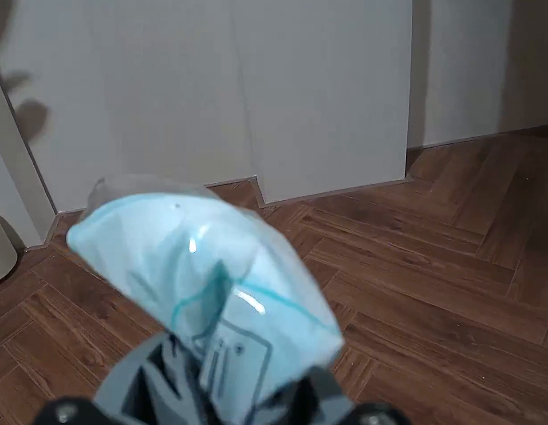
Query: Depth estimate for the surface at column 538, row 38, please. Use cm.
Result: 152.0 centimeters
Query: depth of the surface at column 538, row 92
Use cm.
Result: 164.1 centimeters
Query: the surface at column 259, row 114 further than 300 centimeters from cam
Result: No
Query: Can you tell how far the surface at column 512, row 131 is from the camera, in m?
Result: 1.715 meters
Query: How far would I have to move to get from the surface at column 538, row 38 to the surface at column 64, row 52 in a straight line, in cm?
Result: 165.4 centimeters
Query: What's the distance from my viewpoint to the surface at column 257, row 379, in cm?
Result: 9.3 centimeters
